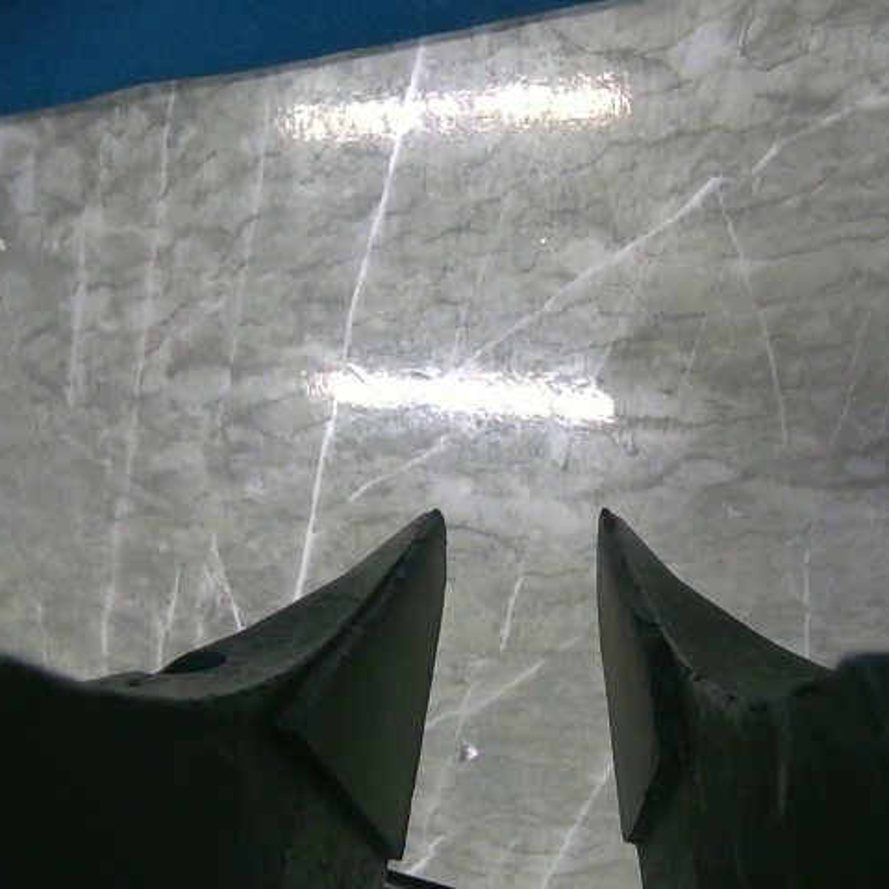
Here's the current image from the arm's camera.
(1) How far is the blue cloth at <13, 56> displaced sideways from the gripper fingers?
Solution: 158 mm left
(2) How far should the end effector advance along its axis to be level with the blue cloth at <13, 56>?
Solution: 149 mm
